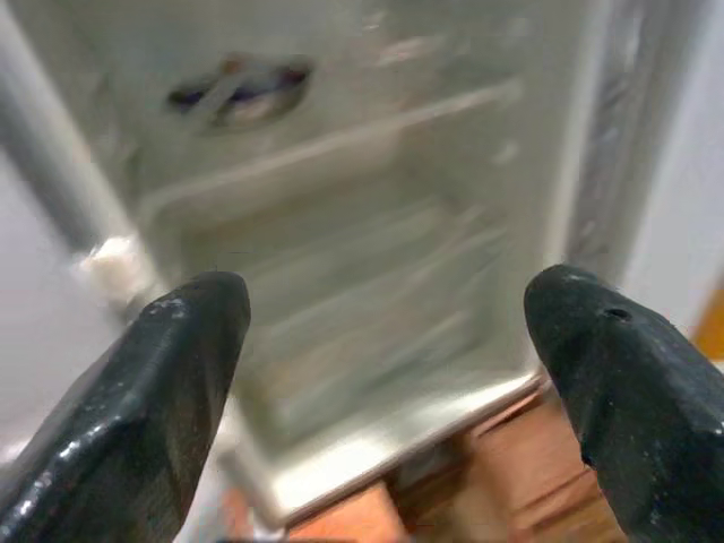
Is the spot at (330, 508) in excess of 30 cm from the lens?
yep

how far is it the spot at (662, 45) to the spot at (330, 508)
(Unit: cm)
60.7 cm

Estimate depth: the spot at (165, 361). (Unit: cm)
6.3 cm

Would the spot at (662, 45) be more than 70 cm from the camera in this shot?
nope

Camera-to-spot at (338, 330) range in cm?
56.3 cm

closer one? the spot at (100, 377) / the spot at (304, 87)
the spot at (100, 377)

